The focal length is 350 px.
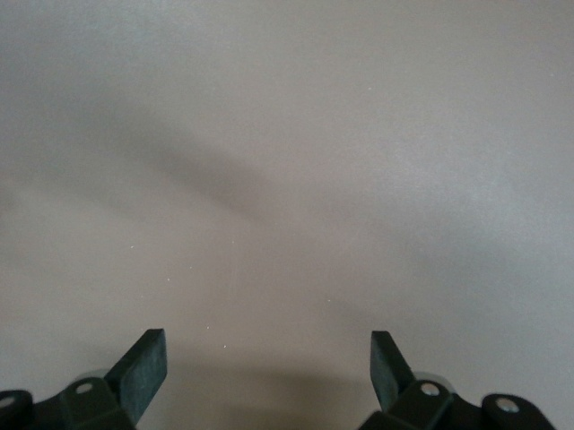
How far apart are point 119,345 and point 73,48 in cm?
25.8

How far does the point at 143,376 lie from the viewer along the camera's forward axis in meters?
0.128

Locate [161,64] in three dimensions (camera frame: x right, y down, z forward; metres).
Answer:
(-0.095, -0.115, 0.257)

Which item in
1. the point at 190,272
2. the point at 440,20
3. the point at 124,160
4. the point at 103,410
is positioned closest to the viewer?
the point at 103,410

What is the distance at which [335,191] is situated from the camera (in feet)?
0.940

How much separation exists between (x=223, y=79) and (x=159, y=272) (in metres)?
0.173

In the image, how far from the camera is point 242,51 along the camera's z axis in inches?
10.04

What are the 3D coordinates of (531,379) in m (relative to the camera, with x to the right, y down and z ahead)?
(0.244, 0.162, 0.348)

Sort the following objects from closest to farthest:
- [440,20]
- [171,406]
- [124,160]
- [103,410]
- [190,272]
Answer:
1. [103,410]
2. [440,20]
3. [124,160]
4. [190,272]
5. [171,406]

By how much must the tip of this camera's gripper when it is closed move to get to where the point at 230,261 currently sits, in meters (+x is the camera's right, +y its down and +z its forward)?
(-0.041, -0.025, 0.140)

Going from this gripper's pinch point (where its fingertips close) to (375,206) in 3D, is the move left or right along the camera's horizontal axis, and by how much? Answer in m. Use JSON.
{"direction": "right", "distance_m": 0.082}

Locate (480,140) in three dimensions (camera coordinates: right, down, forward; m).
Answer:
(0.152, -0.063, 0.275)

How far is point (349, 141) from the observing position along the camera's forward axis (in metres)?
0.275

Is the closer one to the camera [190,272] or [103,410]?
[103,410]

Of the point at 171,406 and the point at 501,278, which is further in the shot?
the point at 171,406

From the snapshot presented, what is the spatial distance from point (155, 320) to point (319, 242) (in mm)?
169

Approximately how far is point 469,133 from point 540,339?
0.217 m

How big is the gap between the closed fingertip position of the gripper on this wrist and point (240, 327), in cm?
16.9

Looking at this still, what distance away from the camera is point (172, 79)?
10.24 inches

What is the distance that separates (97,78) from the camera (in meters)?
0.259

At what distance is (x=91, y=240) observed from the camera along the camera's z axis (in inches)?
11.73

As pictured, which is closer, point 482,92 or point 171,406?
point 482,92

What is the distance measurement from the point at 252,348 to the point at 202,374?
2.30 inches

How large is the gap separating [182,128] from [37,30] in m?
0.121

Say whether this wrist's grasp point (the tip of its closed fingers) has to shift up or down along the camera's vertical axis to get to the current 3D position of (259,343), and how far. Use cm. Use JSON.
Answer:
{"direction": "down", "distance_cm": 5.7}

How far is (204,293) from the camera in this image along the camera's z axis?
0.314m

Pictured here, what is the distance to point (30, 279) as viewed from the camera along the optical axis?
309 mm
